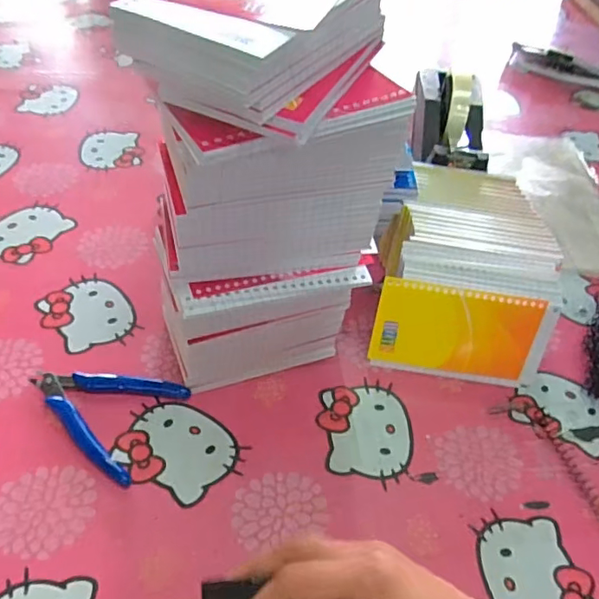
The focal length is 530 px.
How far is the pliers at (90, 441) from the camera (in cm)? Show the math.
Opposite edges: (41, 392), (191, 392)
True size parallel to the image plane ≈ 11.6 cm
Apparent size = 191 - 41 = 150 px
Distance from the camera = focal length * true size / apparent size = 530 * 11.6 / 150 = 41.0 cm
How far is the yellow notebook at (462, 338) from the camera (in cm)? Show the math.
Opposite edges: (373, 320), (546, 346)
True size parallel to the image plane ≈ 14.6 cm
Apparent size = sqrt((546 - 373)^2 + (346 - 320)^2) = 175 px
Distance from the camera = focal length * true size / apparent size = 530 * 14.6 / 175 = 44.2 cm
